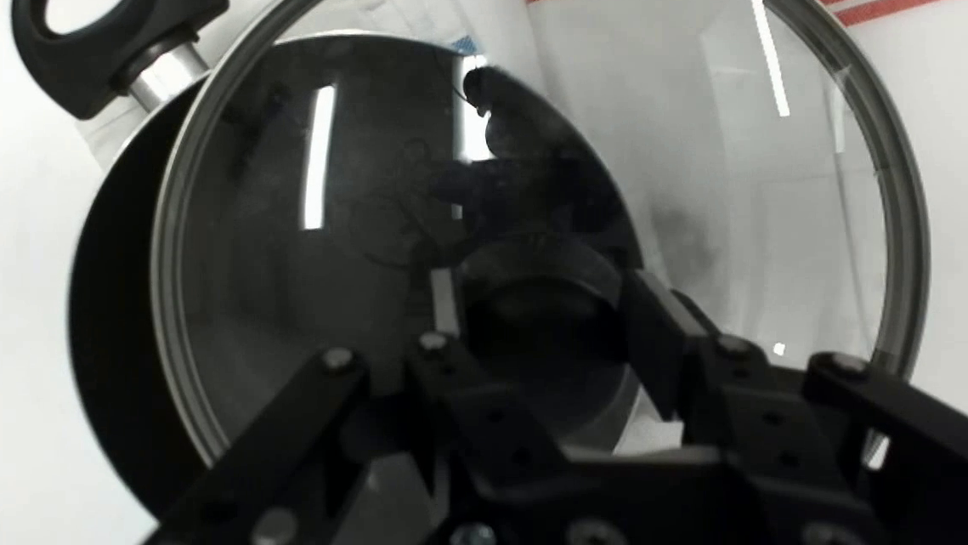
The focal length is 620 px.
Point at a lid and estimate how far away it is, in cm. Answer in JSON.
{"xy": [509, 121], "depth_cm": 19.7}
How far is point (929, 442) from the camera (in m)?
0.100
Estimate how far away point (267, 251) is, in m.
0.209
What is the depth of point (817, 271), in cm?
36.0
